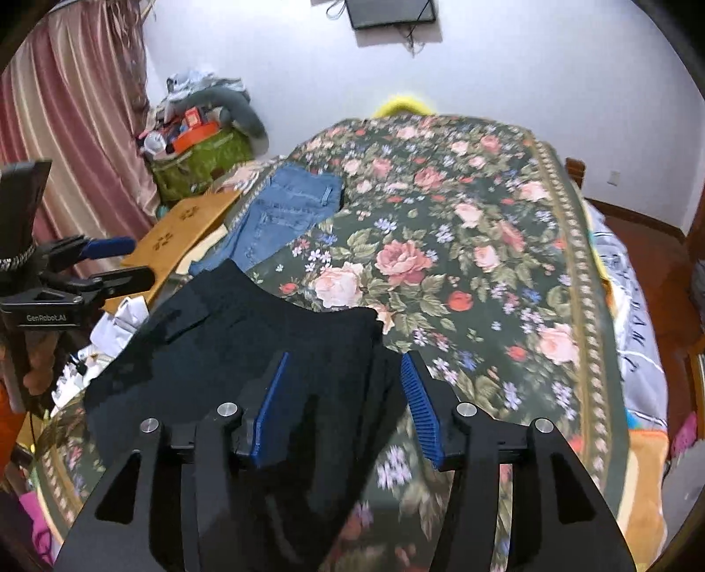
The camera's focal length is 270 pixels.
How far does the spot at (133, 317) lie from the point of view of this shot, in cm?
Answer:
46.2 centimetres
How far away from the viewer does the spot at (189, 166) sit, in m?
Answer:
1.229 metres
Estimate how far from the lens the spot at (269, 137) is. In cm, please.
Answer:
146.4 centimetres
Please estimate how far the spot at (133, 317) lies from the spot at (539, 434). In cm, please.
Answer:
65.8 centimetres
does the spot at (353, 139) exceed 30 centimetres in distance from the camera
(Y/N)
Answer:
Y
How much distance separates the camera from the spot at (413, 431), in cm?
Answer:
16.6 centimetres
